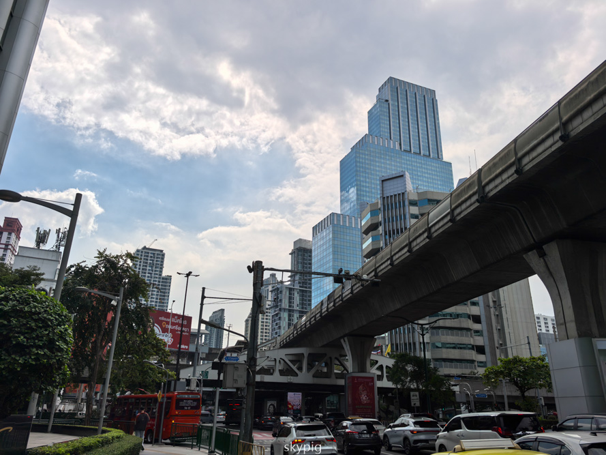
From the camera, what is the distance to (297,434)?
56.0ft

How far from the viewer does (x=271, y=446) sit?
1866 cm

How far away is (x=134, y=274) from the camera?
1384 inches

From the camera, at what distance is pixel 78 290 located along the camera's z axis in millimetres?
22281

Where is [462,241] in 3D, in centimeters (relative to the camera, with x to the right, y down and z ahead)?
(873, 75, 2438)

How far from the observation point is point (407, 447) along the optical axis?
21.8 m

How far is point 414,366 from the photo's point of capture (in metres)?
52.4

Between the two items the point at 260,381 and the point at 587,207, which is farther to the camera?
the point at 260,381

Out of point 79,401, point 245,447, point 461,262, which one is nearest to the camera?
point 245,447

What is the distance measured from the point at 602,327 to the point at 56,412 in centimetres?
5869

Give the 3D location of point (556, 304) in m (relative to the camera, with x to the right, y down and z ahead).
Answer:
(11.43, 3.47, 20.06)

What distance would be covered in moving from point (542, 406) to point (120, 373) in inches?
1644

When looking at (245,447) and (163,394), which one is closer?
(245,447)

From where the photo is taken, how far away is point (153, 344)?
49.9 meters

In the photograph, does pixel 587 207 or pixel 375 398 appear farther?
pixel 375 398

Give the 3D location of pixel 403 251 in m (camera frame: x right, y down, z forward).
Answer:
(6.28, 1.50, 27.91)

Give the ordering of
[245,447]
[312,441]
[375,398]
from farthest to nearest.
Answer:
[375,398], [312,441], [245,447]

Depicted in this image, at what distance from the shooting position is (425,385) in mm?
41406

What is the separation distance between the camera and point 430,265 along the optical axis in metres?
28.3

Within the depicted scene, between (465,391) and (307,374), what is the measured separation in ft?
68.1

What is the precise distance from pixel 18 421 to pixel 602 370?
67.4 ft

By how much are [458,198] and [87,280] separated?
27.3m

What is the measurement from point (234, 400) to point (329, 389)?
58.8 meters
